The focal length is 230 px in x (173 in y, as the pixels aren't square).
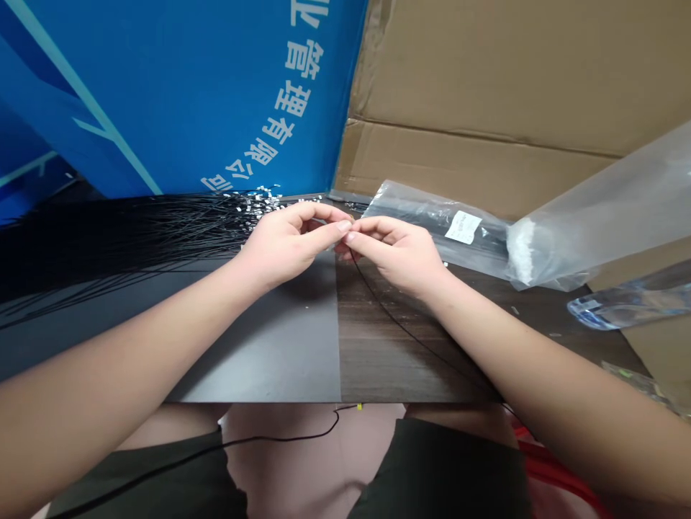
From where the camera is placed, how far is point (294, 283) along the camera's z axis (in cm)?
31.1

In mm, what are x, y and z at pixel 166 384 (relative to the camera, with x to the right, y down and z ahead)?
(-146, 134, 172)

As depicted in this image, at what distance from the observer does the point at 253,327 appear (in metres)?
0.253

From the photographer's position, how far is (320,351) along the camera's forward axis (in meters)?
0.246

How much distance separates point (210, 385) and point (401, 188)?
18.34 inches

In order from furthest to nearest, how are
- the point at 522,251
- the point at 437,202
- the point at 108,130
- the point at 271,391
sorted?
the point at 437,202 > the point at 522,251 > the point at 108,130 > the point at 271,391

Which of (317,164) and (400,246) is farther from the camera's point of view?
(317,164)

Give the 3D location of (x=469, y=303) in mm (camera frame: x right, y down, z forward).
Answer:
(117, 56, 230)

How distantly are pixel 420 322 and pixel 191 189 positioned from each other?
450 mm

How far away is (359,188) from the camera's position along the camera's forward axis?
45.6cm

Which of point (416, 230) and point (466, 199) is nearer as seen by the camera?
point (416, 230)

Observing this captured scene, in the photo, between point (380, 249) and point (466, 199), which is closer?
point (380, 249)

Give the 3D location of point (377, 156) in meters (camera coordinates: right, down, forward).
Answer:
(0.052, -0.232, 0.399)

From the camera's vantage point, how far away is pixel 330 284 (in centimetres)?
31.9

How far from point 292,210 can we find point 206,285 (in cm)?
11.5

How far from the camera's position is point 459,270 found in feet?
1.284

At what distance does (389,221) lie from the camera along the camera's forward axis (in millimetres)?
248

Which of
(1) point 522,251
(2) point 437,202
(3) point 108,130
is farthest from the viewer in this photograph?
(2) point 437,202

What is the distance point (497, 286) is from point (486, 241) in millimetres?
138

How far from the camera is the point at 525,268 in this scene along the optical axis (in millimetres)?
371

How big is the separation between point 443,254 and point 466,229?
0.297ft

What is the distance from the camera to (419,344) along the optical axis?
0.273 metres

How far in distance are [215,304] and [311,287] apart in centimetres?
14.1
